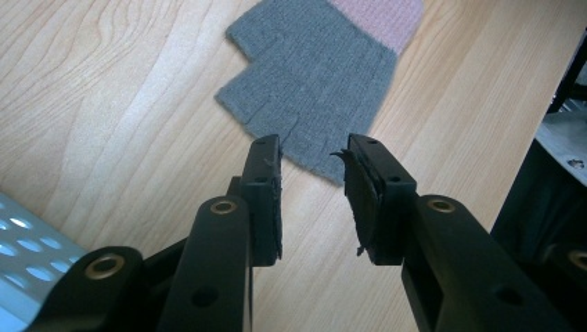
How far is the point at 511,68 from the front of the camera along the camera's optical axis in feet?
0.79

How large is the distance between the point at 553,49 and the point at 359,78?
189 millimetres

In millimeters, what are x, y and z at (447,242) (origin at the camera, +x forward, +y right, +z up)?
(62, 32, -16)

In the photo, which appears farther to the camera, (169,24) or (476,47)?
(476,47)

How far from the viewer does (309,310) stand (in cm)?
17.5

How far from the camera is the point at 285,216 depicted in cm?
18.0

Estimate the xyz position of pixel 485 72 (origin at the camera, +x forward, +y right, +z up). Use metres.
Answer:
(0.233, 0.150, 0.073)

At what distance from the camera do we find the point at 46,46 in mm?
166

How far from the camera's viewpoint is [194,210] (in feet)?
0.56

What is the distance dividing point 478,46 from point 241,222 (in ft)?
0.83

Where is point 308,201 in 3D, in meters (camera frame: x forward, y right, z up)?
(0.185, 0.009, -0.022)

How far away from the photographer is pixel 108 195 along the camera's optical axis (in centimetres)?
16.1

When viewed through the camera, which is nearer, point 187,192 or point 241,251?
point 241,251

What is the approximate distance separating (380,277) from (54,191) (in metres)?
0.19

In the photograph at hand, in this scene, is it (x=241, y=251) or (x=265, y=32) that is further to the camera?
(x=265, y=32)

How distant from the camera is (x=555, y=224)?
0.775 ft

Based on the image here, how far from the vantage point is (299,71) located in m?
0.19

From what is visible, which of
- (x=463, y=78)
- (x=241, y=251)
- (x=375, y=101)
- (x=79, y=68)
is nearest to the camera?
(x=241, y=251)

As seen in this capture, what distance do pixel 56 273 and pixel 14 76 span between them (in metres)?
0.12

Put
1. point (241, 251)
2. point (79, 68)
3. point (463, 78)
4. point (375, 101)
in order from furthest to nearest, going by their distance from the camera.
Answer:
1. point (463, 78)
2. point (375, 101)
3. point (79, 68)
4. point (241, 251)

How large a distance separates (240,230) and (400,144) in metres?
0.17

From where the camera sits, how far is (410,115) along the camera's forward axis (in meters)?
0.21
